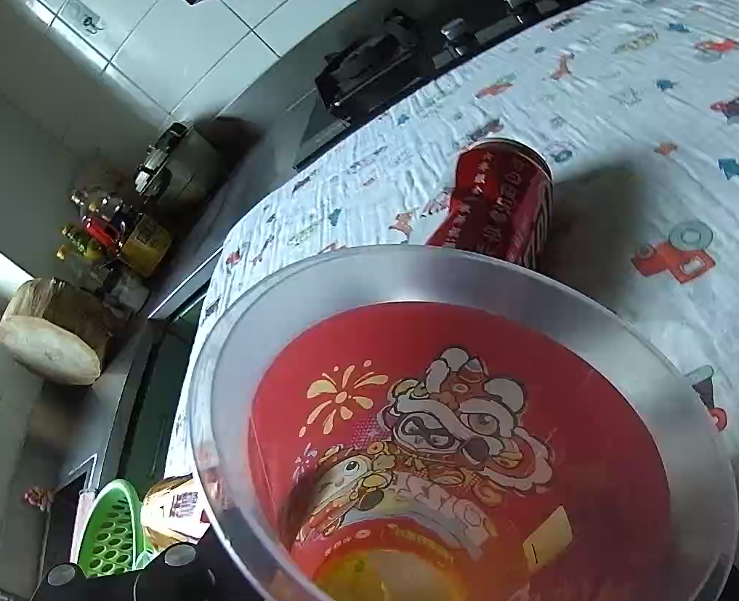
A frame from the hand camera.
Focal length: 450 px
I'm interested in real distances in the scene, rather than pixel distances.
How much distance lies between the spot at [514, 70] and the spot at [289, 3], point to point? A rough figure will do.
738 millimeters
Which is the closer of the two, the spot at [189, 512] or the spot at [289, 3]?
The spot at [189, 512]
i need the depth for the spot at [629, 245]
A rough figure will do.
198 millimeters
